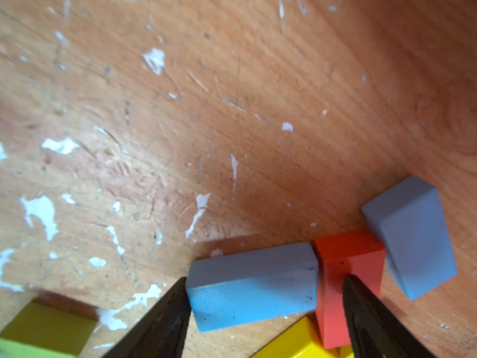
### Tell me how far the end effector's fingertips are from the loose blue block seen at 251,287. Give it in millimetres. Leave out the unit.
11

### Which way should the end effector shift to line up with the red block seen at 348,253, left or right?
right

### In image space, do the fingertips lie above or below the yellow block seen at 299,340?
above

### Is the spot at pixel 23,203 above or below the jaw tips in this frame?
above

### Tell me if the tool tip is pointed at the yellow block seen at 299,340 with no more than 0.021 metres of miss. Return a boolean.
false

